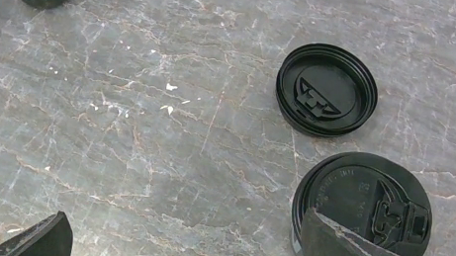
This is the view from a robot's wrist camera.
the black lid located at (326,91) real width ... 9.3cm
